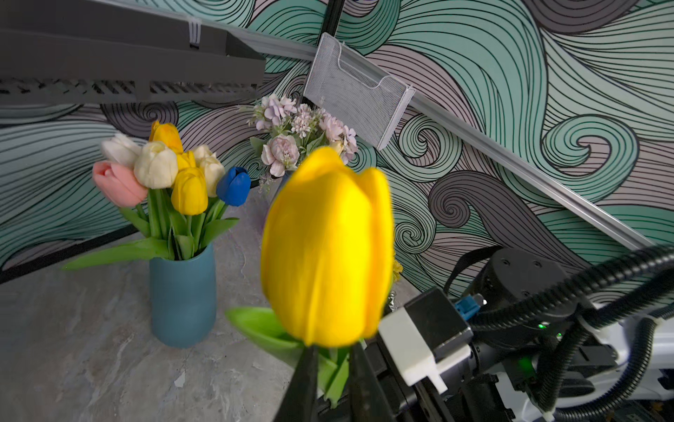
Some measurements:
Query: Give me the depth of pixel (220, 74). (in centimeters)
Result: 35.1
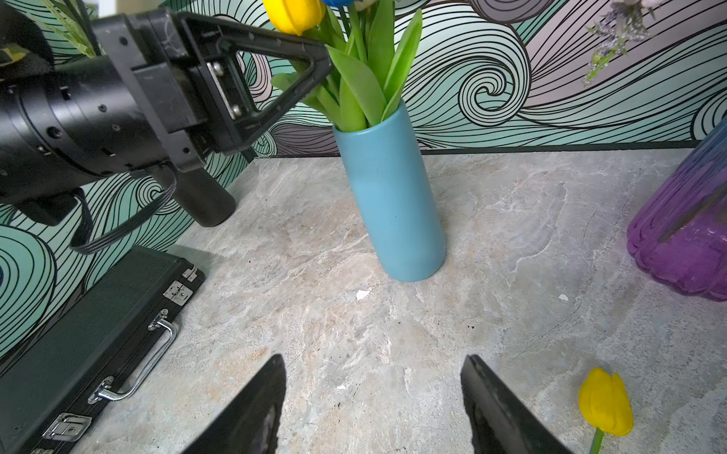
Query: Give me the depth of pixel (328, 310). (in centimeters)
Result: 38.3
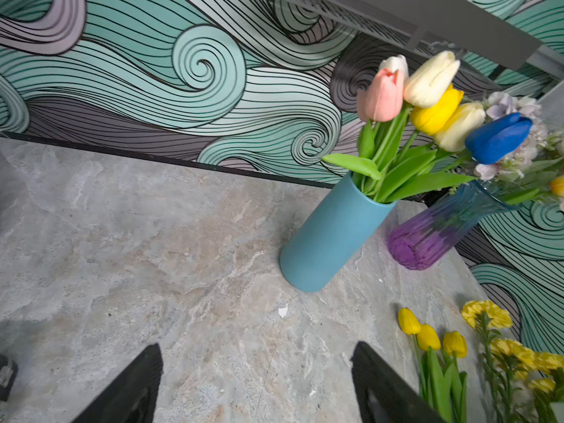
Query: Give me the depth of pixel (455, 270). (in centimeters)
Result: 65.7
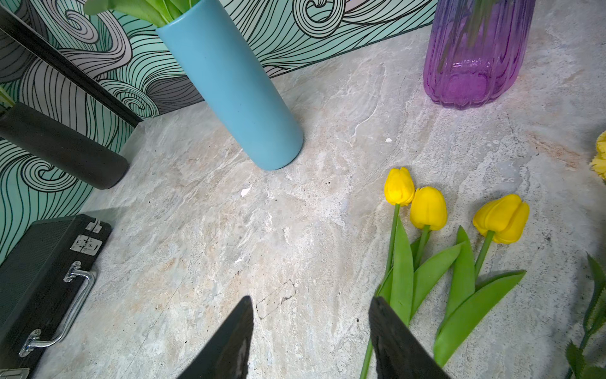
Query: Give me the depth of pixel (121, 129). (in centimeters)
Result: 74.7
